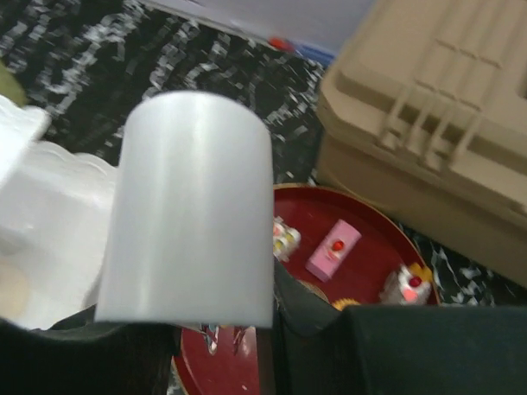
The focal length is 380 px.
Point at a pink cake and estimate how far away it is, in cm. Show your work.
Pixel: (341, 239)
Edge pixels: (315, 275), (351, 226)
Size in pixels = sqrt((351 - 315)^2 + (275 - 226)^2) = 61 px
Actual size ≈ 7.0 cm
Depth = focal length * actual size / size in pixels = 380 * 7.0 / 61 = 43.6 cm
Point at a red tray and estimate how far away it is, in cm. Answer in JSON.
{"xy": [219, 376], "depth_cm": 40.6}
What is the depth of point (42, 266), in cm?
32.2
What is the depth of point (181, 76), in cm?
56.8
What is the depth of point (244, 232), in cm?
9.8
